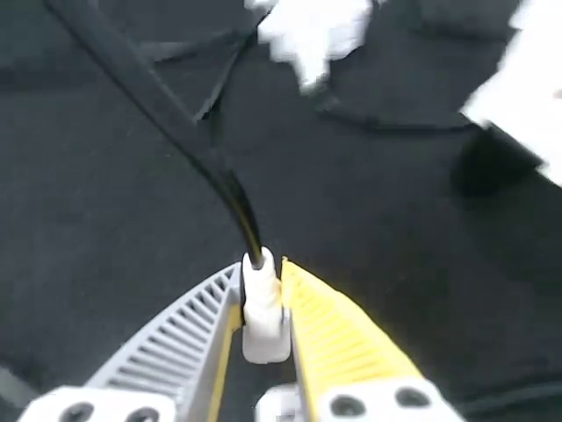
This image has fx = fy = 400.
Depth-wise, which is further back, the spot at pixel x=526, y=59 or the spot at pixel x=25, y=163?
The spot at pixel x=25, y=163, by depth.
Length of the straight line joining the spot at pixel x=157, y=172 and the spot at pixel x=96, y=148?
approx 4cm
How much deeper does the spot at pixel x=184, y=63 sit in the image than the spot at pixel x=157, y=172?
4cm behind.
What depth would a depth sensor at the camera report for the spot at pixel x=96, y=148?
The spot at pixel x=96, y=148 sits about 22cm away.
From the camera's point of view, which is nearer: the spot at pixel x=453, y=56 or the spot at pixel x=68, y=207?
That would be the spot at pixel x=68, y=207.
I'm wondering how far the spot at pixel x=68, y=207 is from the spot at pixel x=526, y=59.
Just about 20cm.
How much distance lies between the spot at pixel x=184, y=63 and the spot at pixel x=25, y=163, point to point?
Somewhere around 11cm.
